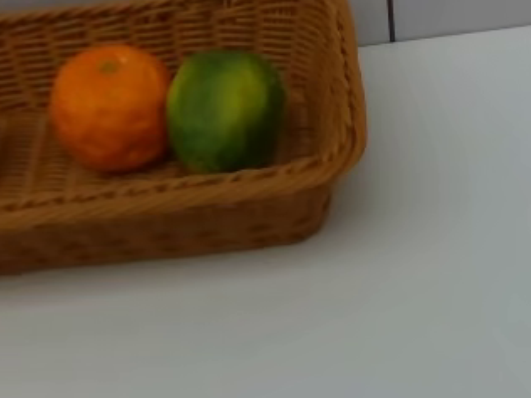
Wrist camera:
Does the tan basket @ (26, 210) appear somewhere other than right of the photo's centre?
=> Yes.
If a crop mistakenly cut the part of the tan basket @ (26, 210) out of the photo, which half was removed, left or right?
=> Left.
